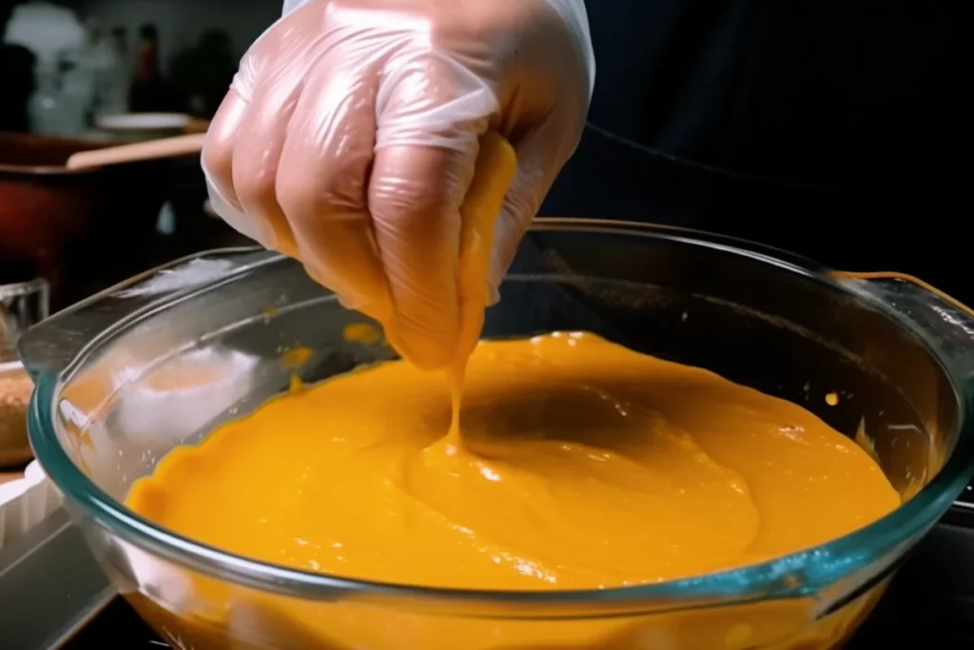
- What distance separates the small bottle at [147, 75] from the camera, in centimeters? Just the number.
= 230.6
